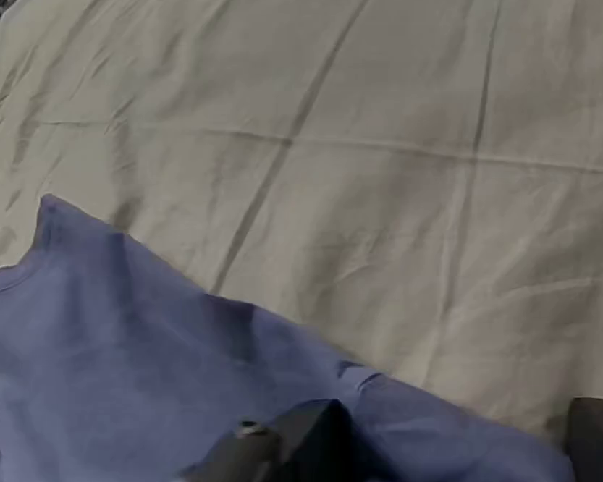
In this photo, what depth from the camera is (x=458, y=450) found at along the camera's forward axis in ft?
0.29

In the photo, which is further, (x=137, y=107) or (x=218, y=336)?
(x=137, y=107)

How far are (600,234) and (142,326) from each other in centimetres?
16.7

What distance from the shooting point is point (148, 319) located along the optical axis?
0.520 feet

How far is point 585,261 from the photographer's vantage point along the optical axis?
0.318 ft

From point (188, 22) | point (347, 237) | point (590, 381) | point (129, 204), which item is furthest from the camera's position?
point (188, 22)

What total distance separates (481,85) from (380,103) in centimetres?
4.1

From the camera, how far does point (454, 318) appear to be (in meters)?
0.11

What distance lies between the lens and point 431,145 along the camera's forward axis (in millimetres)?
136

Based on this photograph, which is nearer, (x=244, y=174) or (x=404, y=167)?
(x=404, y=167)

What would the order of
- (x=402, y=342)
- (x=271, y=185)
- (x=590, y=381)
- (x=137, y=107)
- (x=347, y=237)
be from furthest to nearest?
(x=137, y=107)
(x=271, y=185)
(x=347, y=237)
(x=402, y=342)
(x=590, y=381)

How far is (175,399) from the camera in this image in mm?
139

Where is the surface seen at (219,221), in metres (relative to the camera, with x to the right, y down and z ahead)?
(-0.031, -0.007, 0.157)

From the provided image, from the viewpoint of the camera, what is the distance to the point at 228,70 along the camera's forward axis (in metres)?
0.20

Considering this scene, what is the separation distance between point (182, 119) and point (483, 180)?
0.15m

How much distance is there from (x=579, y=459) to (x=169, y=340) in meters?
0.14

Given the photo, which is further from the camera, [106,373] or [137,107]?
[137,107]

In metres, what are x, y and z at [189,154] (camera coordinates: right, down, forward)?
(-0.052, -0.037, 0.183)

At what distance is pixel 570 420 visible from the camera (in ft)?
0.27

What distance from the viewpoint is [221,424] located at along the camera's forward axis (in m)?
0.13

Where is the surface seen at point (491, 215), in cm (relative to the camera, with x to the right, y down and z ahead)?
(5.7, -0.8, 11.6)

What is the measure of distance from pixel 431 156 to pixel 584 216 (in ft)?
0.18

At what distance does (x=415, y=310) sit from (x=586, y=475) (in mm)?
65
